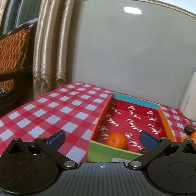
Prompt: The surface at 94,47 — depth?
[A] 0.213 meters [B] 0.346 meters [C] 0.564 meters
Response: [C]

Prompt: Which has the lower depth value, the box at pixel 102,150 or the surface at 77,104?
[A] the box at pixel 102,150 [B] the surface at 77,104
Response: [A]

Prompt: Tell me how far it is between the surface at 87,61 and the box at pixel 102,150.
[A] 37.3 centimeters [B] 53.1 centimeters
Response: [B]

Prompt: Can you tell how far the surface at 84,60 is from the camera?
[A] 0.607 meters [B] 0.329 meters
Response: [A]

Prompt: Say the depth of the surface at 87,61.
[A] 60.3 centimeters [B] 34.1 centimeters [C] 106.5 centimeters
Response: [A]

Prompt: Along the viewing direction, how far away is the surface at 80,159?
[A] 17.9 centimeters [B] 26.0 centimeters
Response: [A]

